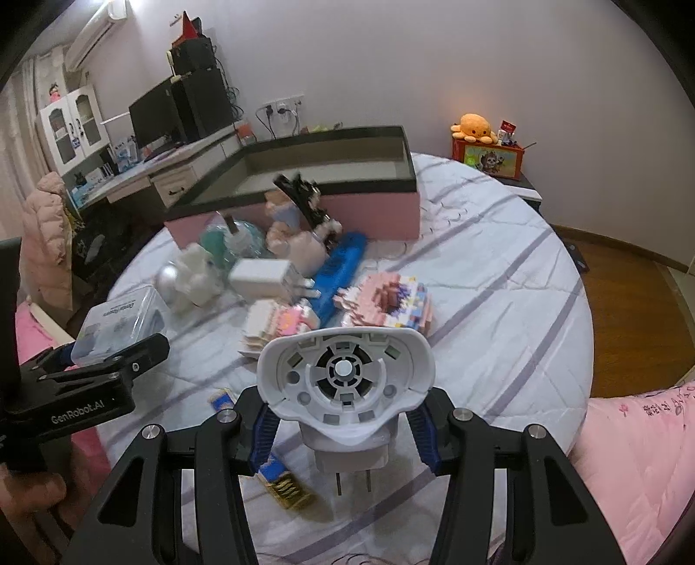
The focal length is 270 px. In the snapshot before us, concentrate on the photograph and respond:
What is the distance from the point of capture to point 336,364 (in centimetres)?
9.0

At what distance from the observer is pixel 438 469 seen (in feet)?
0.20

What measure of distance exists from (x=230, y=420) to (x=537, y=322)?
0.20 meters

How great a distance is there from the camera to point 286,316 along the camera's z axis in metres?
0.17

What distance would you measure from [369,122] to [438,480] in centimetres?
143.1

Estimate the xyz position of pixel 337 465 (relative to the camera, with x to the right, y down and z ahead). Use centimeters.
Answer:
(-0.2, 6.6, 9.1)

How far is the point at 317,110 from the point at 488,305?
139.7cm

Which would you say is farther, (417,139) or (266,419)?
(417,139)

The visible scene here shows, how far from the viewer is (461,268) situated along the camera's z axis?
0.20 m

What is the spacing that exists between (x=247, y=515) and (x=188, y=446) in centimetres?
8.2

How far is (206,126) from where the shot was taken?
100.3 centimetres

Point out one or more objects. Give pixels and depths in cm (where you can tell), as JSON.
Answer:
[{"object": "white striped quilt", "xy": [499, 283], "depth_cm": 18.6}, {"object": "monitor", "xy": [156, 113], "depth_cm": 103.3}, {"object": "orange plush", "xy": [474, 127], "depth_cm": 86.8}, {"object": "pink blanket", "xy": [642, 456]}, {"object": "small packet", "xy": [277, 478], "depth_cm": 10.5}, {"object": "blue brush", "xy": [343, 268], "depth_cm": 21.0}]

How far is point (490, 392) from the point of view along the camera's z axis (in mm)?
132

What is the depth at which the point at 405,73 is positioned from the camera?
2.975 ft

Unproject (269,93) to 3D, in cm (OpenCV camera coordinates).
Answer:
(-39.2, -109.7, 109.1)

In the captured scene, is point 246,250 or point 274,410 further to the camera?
point 246,250

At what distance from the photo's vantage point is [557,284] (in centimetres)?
17.4

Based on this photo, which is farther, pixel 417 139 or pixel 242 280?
pixel 417 139
